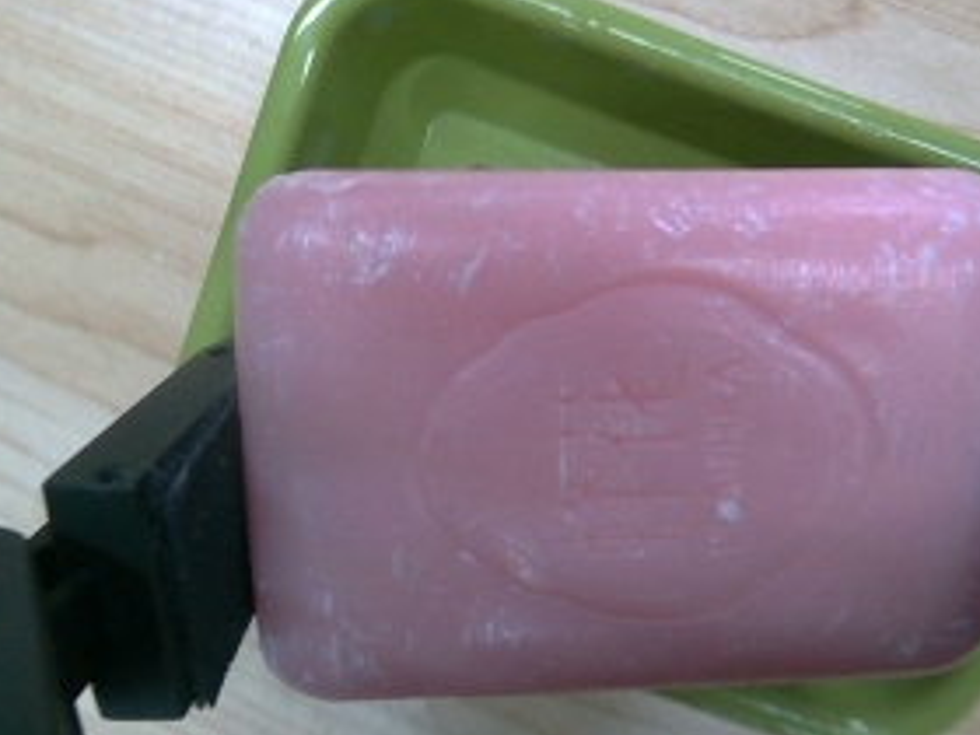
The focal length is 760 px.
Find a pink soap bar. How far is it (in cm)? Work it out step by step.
Position in the image: (628, 393)
Edges: (631, 173), (631, 684)
Span in the image = 684 - 173 = 511 px
Physical span ≈ 4.6 cm
Distance = focal length × physical span / span in the image = 760 × 4.6 / 511 = 6.8 cm
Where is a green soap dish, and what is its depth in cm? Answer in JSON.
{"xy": [456, 68], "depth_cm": 11.8}
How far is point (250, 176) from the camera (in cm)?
10.4
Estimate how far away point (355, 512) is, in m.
0.067
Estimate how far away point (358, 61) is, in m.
0.108
